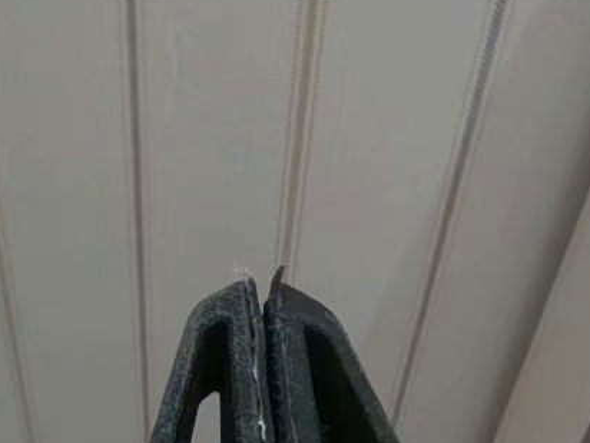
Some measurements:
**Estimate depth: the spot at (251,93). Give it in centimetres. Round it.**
69 centimetres

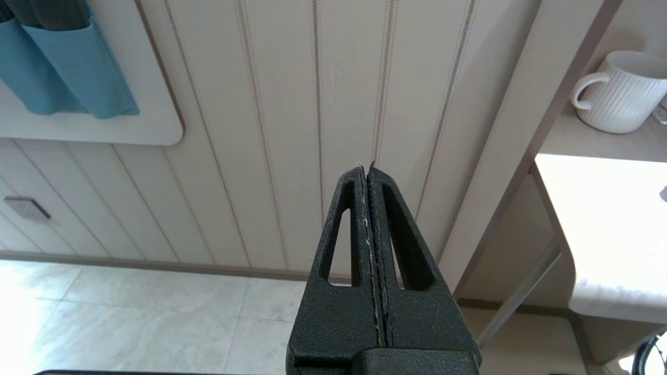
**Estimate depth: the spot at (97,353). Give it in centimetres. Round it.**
100 centimetres

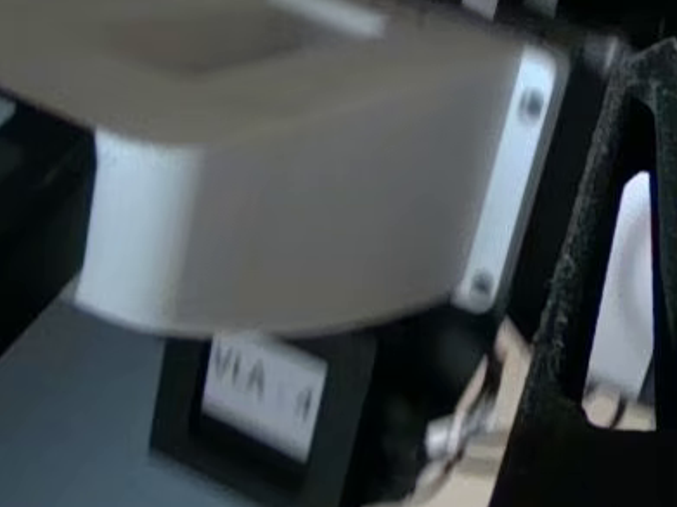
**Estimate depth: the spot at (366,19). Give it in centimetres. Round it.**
51 centimetres

